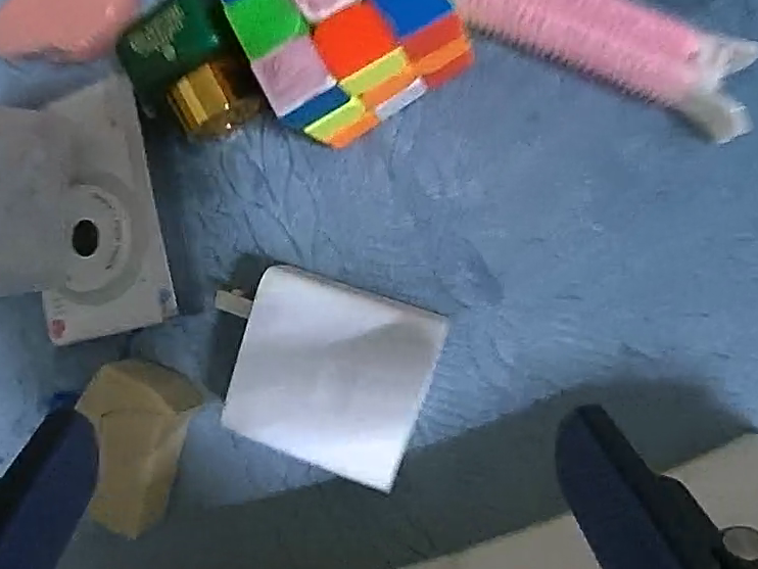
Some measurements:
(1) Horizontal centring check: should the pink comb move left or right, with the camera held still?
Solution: left
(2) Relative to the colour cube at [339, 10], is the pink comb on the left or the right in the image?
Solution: right
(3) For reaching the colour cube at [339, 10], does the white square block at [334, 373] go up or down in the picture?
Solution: up
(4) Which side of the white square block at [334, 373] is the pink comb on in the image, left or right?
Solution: right
